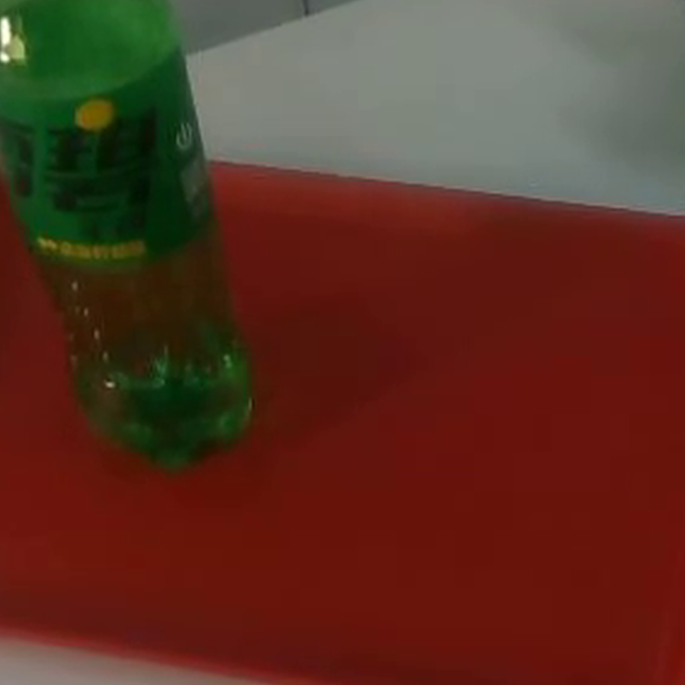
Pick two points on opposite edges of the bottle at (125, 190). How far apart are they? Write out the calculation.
Physical size ≈ 6.0 cm
Edges: (22, 224), (206, 164)
Size in pixels = sqrt((206 - 22)^2 + (224 - 164)^2) = 194 px
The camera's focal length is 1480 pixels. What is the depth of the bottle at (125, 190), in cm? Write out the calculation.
Distance from the camera = focal length * physical size / size in pixels = 1480 * 6.0 / 194 = 45.8 cm
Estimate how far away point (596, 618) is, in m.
0.491
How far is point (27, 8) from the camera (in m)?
0.419
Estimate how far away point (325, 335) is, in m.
0.587
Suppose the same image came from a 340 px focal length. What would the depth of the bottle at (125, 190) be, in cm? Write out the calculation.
Distance from the camera = focal length * physical size / size in pixels = 340 * 6.0 / 194 = 10.5 cm
